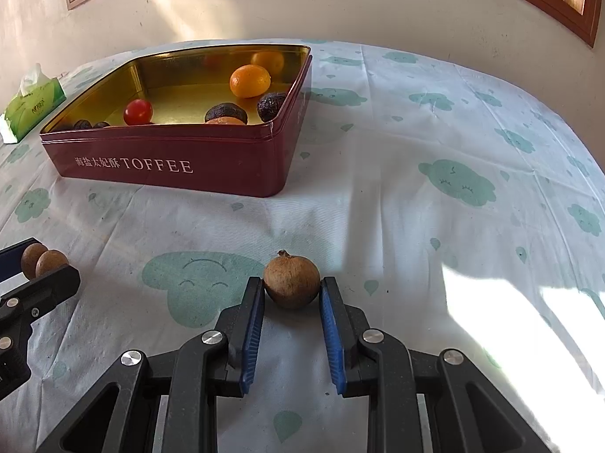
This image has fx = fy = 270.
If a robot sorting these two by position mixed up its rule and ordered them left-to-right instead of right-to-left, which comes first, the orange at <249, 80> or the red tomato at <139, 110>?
The red tomato.
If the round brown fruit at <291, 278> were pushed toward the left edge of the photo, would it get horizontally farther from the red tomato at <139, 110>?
No.
